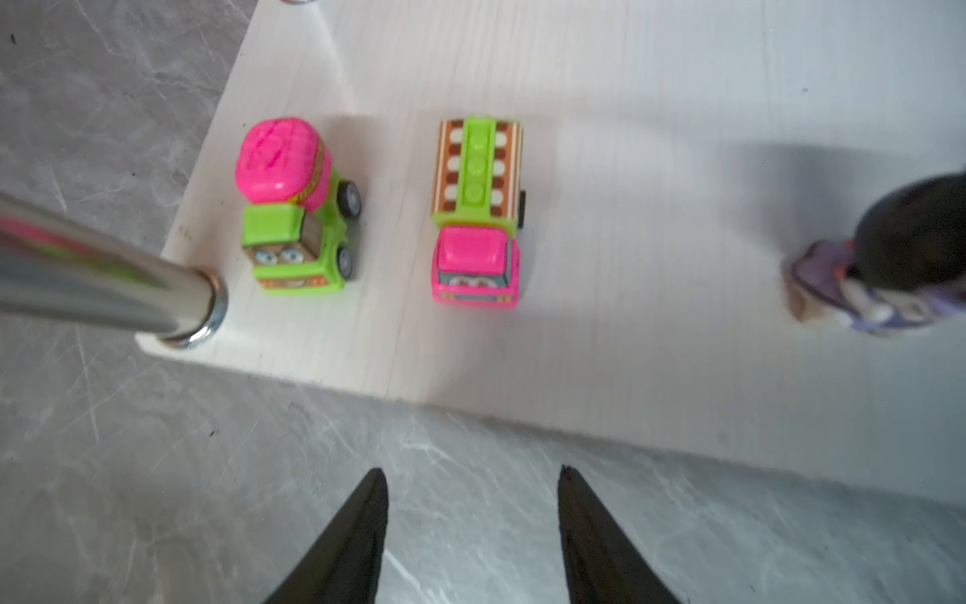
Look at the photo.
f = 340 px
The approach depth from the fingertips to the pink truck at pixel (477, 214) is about 30 millimetres.
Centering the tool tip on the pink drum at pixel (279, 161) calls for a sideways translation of 59 millimetres left.
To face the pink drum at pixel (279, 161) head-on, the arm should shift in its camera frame up.
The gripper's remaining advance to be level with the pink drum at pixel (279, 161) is 45 millimetres.
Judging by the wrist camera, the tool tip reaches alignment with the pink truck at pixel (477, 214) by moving up.
